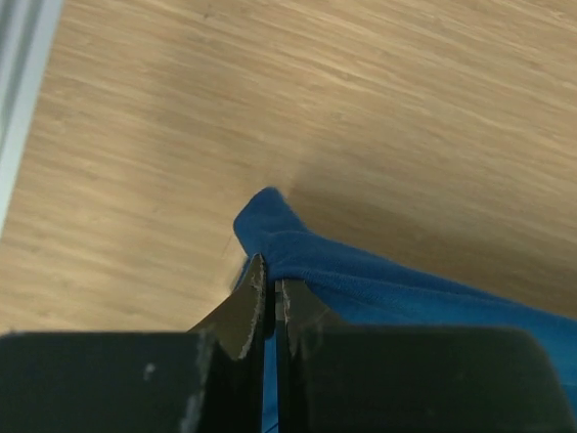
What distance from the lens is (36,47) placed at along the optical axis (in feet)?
1.04

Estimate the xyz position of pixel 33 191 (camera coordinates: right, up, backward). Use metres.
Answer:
(-0.208, 0.020, -0.322)

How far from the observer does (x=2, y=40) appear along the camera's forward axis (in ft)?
1.06

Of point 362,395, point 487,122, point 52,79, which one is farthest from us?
point 487,122

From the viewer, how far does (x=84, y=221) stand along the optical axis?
327 millimetres

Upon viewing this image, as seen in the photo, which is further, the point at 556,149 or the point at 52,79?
the point at 556,149

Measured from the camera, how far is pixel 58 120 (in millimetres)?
319

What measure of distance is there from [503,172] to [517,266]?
0.280 ft

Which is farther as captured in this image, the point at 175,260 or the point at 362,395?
the point at 175,260

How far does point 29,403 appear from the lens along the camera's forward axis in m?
0.03

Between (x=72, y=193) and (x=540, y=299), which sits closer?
(x=72, y=193)

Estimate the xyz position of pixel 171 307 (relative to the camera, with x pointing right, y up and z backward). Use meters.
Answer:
(-0.100, -0.077, -0.339)

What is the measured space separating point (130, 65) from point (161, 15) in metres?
0.05

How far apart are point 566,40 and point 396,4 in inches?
5.96

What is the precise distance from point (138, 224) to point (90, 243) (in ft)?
0.14

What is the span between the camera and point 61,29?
12.32 inches

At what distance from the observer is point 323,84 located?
332mm

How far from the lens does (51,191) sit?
32.3 centimetres

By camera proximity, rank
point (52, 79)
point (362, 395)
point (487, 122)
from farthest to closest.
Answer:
point (487, 122) → point (52, 79) → point (362, 395)

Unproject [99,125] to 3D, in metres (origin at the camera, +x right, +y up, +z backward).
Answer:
(-0.153, 0.074, -0.321)

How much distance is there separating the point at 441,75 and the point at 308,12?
0.12m

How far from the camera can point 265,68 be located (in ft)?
1.07

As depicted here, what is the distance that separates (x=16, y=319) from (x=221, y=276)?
17.5 centimetres
